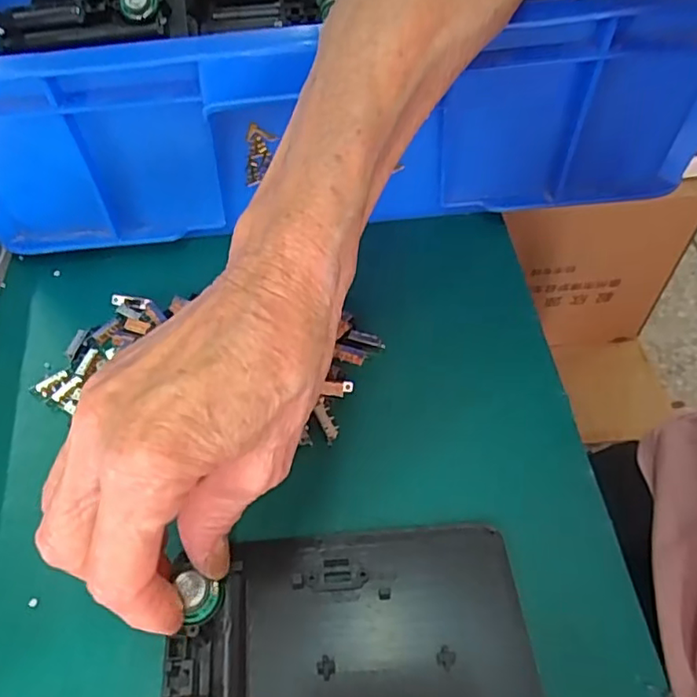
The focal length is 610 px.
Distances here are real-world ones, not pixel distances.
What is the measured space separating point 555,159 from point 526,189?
0.023 meters

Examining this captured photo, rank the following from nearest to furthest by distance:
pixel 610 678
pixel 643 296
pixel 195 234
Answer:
pixel 610 678 < pixel 195 234 < pixel 643 296

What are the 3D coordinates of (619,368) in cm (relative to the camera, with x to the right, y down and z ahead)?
(51.7, 3.5, 121.7)

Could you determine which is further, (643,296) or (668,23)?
(643,296)

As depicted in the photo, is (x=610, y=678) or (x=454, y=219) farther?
(x=454, y=219)

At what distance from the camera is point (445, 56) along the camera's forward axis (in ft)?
0.719

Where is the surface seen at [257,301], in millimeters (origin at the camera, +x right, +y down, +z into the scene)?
(-29, -15, 185)

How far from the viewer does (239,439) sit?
0.176 m

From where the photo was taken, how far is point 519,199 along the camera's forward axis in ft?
1.141

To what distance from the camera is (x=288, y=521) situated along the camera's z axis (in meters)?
0.248

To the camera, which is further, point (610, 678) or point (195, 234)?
point (195, 234)

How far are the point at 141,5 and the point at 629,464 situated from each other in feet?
1.469

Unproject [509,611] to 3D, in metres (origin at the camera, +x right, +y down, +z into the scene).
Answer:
(0.058, 0.097, 0.232)

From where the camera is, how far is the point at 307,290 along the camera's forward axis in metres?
0.190

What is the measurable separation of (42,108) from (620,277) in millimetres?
1003

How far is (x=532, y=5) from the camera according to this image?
25.4 cm

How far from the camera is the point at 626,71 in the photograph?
28.5cm

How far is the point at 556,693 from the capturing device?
0.219 meters

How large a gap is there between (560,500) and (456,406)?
0.201 feet

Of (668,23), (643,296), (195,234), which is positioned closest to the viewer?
(668,23)

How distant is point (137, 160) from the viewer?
0.992 feet

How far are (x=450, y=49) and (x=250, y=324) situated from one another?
4.97 inches

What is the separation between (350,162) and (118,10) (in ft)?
0.734
